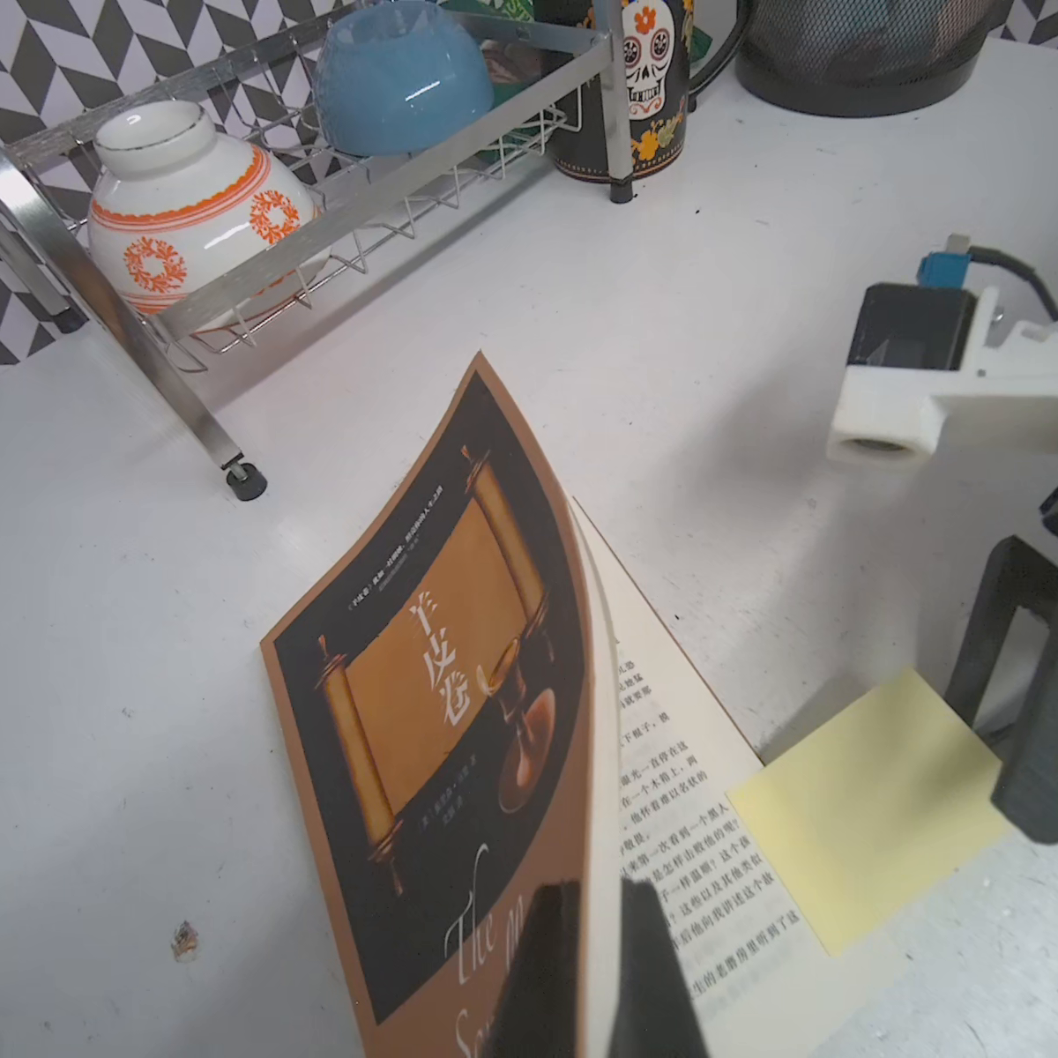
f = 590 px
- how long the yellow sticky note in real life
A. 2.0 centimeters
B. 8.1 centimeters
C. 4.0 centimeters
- B.
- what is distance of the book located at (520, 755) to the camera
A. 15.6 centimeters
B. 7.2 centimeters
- A.
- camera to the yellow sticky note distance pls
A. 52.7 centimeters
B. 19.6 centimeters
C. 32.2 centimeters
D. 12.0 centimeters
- B.
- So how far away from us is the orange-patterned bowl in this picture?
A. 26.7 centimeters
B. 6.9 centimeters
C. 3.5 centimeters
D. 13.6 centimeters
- A.
